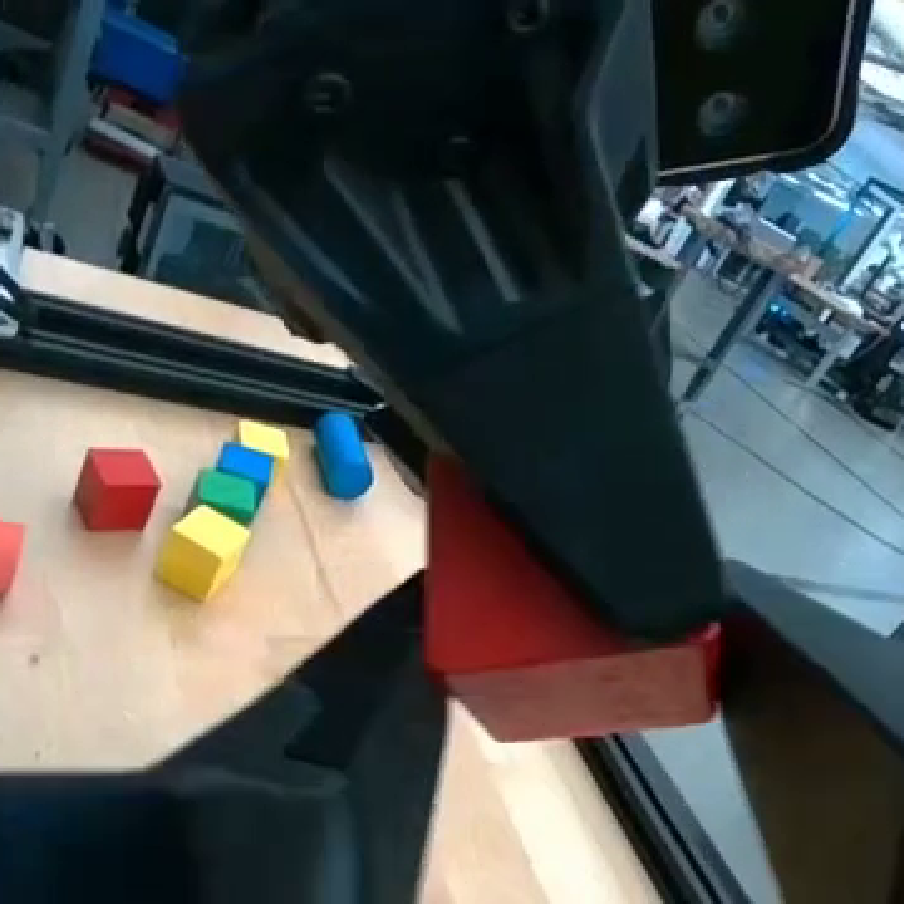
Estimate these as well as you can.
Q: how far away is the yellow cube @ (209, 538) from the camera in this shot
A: 39.2 centimetres.
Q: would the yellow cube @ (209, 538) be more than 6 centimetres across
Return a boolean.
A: False
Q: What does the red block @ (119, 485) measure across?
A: 3.9 centimetres.
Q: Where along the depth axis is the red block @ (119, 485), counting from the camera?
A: 39.3 centimetres.
